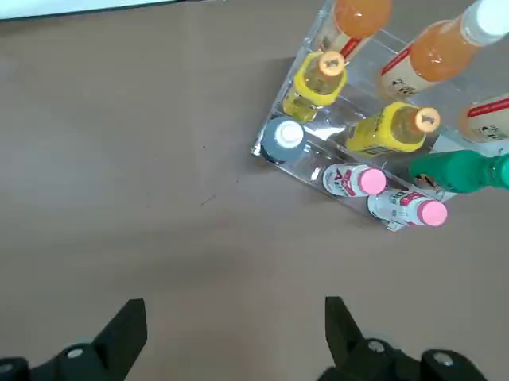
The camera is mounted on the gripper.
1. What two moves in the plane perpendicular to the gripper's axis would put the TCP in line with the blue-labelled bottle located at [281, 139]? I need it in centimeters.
4.5 centimeters to the right, then 9.6 centimeters up
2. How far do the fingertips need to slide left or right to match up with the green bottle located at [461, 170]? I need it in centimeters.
30.3 centimeters to the right
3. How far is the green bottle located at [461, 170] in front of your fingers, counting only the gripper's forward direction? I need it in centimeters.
29.1 centimeters
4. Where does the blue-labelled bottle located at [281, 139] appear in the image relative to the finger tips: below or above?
above
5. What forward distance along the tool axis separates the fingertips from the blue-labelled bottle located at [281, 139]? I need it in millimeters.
295 millimeters
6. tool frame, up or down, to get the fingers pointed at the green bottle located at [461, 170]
up
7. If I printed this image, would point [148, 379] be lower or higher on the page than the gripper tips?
lower
